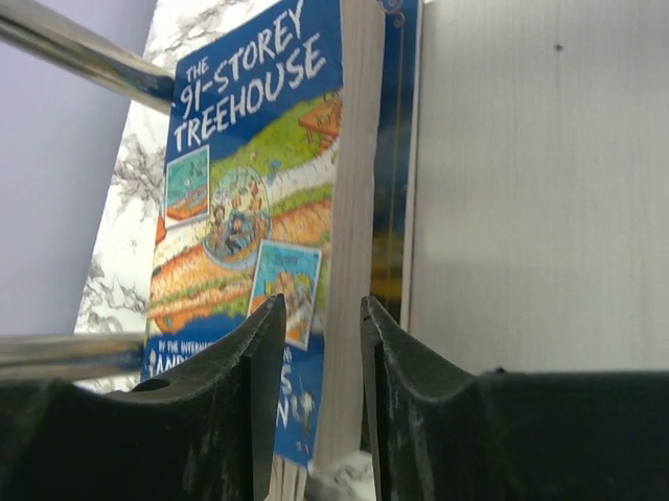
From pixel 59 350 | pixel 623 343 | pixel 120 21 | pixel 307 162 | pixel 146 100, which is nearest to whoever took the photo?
pixel 623 343

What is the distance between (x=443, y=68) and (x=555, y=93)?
49 millimetres

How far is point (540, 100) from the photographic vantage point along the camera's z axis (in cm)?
15.5

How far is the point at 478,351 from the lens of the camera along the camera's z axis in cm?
15.7

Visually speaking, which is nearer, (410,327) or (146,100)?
(410,327)

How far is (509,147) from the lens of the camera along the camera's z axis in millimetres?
160

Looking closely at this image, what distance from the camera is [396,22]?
0.596 feet

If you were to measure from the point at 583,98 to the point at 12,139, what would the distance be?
532mm

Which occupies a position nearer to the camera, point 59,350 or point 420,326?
point 420,326

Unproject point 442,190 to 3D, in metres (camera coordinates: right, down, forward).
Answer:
(0.044, -0.027, 0.173)

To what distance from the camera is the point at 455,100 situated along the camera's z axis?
0.174 metres

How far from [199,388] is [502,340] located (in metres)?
0.119

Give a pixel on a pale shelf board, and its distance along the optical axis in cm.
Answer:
[533,209], 15.2 cm

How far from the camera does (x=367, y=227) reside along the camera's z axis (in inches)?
6.69

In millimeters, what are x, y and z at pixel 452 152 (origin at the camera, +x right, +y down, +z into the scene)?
(48, -43, 172)

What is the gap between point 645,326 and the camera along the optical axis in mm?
130

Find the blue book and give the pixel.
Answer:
(250, 199)

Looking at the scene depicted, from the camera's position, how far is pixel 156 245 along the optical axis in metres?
0.231

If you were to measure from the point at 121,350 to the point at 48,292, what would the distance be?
367mm
